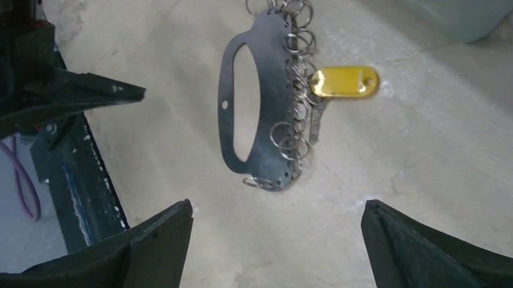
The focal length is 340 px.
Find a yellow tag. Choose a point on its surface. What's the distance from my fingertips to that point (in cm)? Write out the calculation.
Where the fingertips would meet: pixel (278, 197), depth ≈ 14.8 cm
Yellow tag: pixel (351, 81), depth ≈ 24.1 cm
Forward = object depth − fingertip depth = 24.1 − 14.8 = 9.3 cm
Right of the fingertips ≈ 5.0 cm
Down from the fingertips ≈ -6.6 cm
Distance = √(forward² + right² + down²) = √(9.3² + 5.0² + (-6.6)²) = 12.5 cm
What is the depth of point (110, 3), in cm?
43.1
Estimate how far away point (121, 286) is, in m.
0.078
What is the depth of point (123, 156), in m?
0.386
